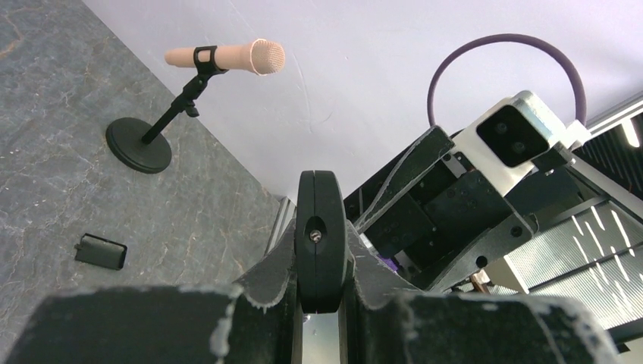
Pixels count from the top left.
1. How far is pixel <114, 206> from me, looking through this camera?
Estimated at 49.0cm.
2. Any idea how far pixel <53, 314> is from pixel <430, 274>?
It comes to 22.0cm.
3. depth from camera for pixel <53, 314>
Roughly 3.3cm.
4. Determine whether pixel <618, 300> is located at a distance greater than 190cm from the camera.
yes
